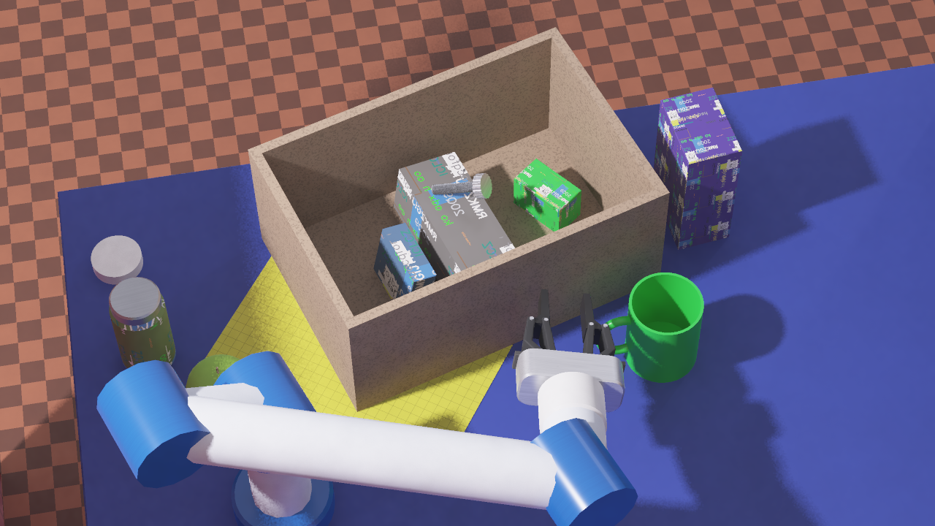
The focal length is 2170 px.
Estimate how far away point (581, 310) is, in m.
2.291
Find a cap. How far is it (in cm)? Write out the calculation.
Location: (117, 259)
Opposite edges: (92, 268), (140, 249)
Size in pixels = √((140 - 92)² + (268 - 249)²) = 52 px
Actual size ≈ 5.8 cm
Distance = focal length · actual size / size in pixels = 2170 · 5.8 / 52 = 242.0 cm
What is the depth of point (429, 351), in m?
2.347
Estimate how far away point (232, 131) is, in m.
3.414
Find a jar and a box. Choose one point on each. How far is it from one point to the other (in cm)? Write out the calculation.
Jar: at (141, 322), depth ≈ 230.9 cm
Box: at (547, 196), depth ≈ 247.0 cm
Offset in the image plane ≈ 46.0 cm
Depth offset = 247.0 - 230.9 = 16.1 cm
Straight-line distance = √(offset in the image plane² + depth offset²) = √(46.0² + 16.1²) = 48.7 cm
